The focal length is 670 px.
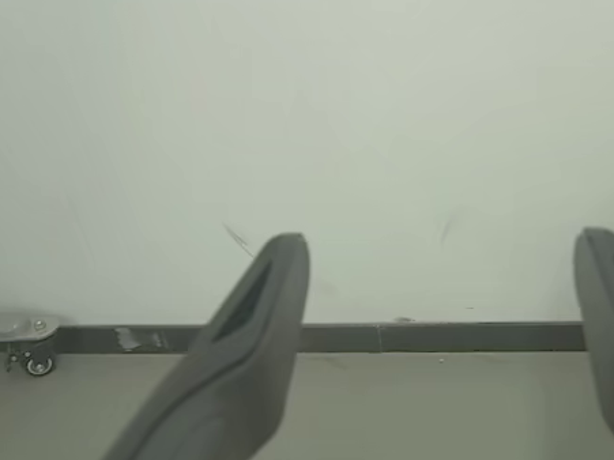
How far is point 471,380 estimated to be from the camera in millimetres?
867

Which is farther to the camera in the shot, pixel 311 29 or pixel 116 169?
pixel 116 169

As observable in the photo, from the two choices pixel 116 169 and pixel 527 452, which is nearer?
pixel 527 452

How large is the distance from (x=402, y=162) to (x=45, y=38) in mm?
436

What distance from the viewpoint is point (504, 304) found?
85.7 centimetres

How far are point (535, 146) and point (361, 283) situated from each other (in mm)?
294

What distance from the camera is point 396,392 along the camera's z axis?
0.871 meters

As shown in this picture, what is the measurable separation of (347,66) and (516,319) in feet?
1.282

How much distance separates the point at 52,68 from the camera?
0.863 meters

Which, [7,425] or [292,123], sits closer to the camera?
[292,123]

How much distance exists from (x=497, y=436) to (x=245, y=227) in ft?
1.359

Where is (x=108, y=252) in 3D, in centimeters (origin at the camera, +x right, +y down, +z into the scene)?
(-26.9, 3.3, 97.8)

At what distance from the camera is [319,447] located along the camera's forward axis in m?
0.816

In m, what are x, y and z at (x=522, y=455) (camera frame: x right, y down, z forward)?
(0.250, 0.263, 0.743)

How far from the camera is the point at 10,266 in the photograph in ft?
3.375

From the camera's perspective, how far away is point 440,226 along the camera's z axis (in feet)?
2.714

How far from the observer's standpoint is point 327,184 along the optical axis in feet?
2.754

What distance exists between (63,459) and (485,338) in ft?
1.858

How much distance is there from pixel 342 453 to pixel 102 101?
1.687ft

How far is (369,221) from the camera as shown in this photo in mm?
850

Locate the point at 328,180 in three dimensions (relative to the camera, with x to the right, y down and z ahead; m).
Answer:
(0.029, -0.061, 0.835)
